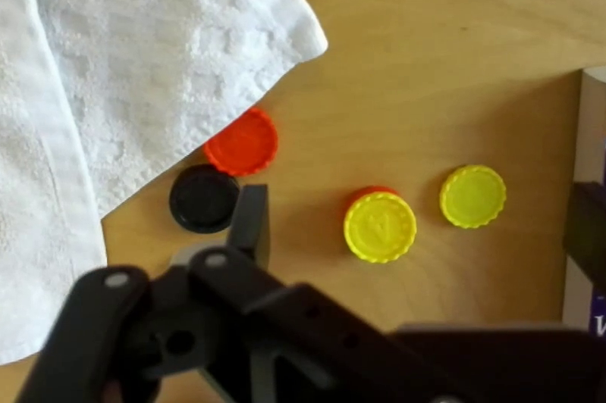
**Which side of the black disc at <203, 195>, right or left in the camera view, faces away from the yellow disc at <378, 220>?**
Left

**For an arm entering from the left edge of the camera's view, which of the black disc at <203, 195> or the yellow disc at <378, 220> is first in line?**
The black disc

